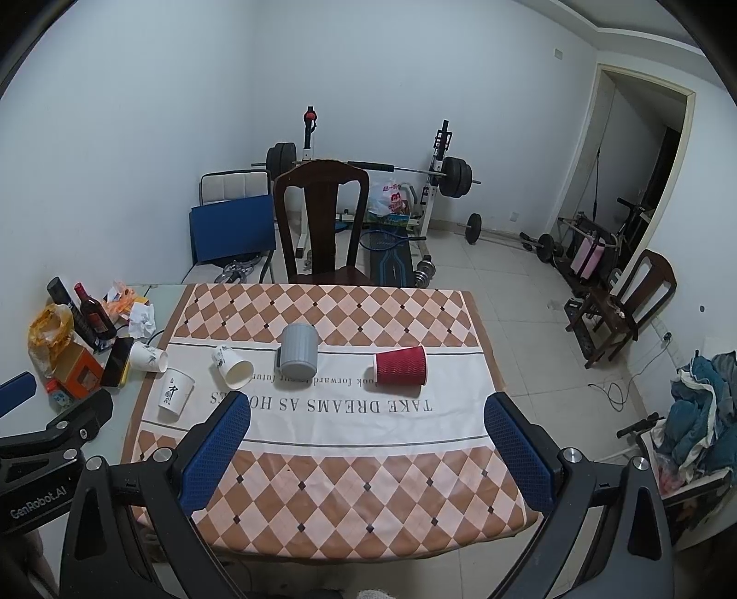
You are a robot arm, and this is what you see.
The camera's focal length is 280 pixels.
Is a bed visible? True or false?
False.
Is the grey ribbed mug or the spot at pixel (201, 325) the nearer one?
The grey ribbed mug.
i need the depth for the white paper cup at (233, 367)
0.548 meters.
depth check: the spot at pixel (283, 73) vs the spot at pixel (278, 429), which is farther
The spot at pixel (283, 73).
Which is closest to the camera between the spot at pixel (327, 295) and the red ribbed paper cup?
The red ribbed paper cup.
